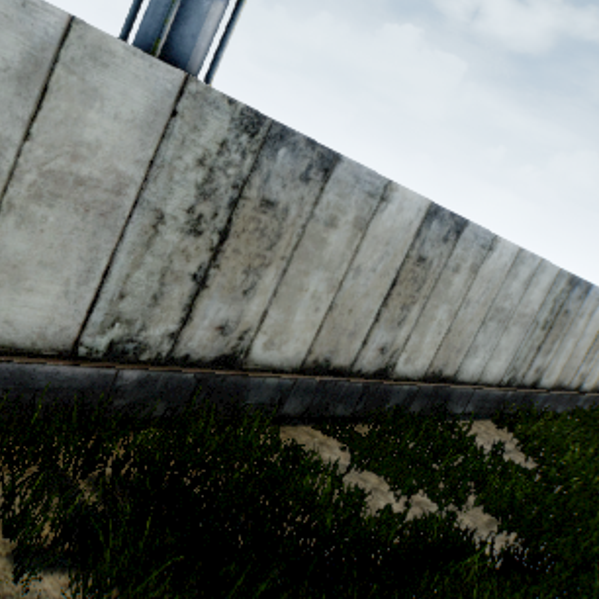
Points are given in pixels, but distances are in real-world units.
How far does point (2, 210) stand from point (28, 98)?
93cm

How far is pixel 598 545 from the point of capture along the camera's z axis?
10.1m

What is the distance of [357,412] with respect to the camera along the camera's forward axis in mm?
10581

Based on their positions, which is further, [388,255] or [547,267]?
[547,267]

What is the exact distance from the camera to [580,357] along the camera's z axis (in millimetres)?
18183

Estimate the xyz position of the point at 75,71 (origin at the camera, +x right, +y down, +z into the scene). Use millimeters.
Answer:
(-1802, -1841, 4713)

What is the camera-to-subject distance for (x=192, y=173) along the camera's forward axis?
19.7 ft

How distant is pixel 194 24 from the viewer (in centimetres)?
2494

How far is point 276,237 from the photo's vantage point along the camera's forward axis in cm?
733

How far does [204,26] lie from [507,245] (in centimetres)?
1882

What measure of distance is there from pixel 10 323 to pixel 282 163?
3.28 meters

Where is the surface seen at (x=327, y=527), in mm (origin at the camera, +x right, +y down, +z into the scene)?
(241, 2182, 6428)

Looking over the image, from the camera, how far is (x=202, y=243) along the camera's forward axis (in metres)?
6.55

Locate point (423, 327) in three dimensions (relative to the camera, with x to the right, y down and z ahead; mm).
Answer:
(2047, 412, 10962)

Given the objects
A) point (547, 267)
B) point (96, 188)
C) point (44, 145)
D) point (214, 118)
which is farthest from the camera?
point (547, 267)

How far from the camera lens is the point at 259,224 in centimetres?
701

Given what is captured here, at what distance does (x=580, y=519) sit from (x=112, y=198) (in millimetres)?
9059

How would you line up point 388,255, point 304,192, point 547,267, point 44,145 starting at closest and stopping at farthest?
1. point 44,145
2. point 304,192
3. point 388,255
4. point 547,267

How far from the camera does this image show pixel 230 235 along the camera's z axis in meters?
6.78

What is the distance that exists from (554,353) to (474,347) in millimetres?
4664

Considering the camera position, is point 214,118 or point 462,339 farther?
point 462,339

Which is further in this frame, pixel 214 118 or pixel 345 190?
pixel 345 190

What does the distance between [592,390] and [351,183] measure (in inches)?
621
